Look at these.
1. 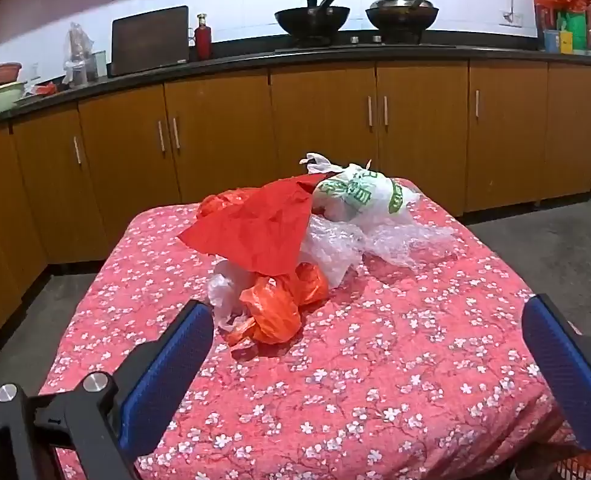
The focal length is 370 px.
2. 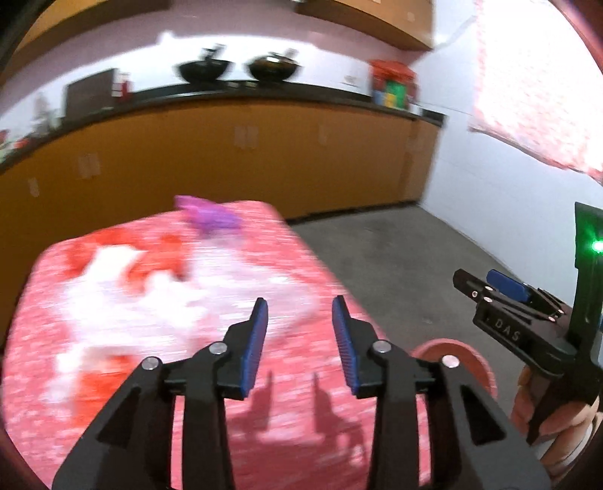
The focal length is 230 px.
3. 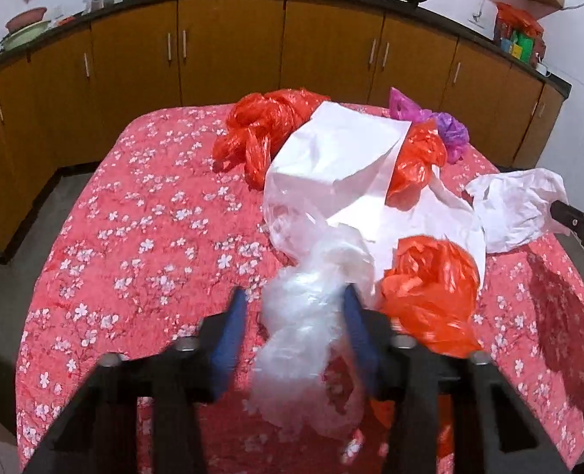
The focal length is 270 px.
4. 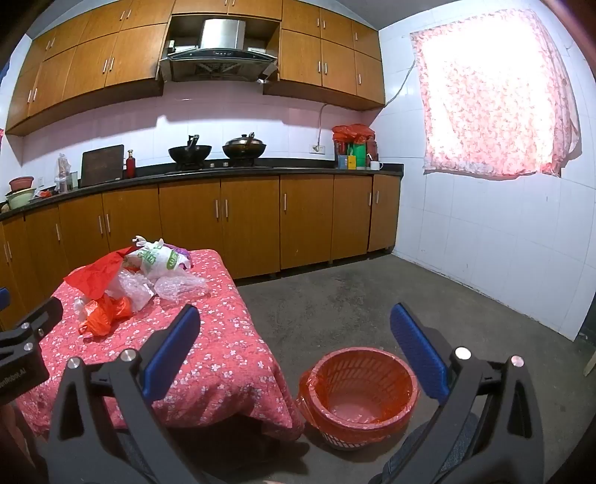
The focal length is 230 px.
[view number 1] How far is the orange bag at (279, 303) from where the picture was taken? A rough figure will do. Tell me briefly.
Its depth is about 0.3 m.
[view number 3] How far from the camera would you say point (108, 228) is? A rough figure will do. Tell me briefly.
Its depth is about 0.2 m.
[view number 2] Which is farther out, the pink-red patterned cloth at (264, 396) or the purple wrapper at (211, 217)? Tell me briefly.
The purple wrapper is the farther one.
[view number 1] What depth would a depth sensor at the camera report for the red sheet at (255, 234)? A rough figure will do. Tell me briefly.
Approximately 0.4 m.
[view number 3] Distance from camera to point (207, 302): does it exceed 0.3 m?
No
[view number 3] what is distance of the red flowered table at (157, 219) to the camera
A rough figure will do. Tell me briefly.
Its depth is about 0.2 m.
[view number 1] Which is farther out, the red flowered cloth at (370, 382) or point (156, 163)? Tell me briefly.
Point (156, 163).
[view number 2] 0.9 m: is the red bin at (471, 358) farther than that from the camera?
No
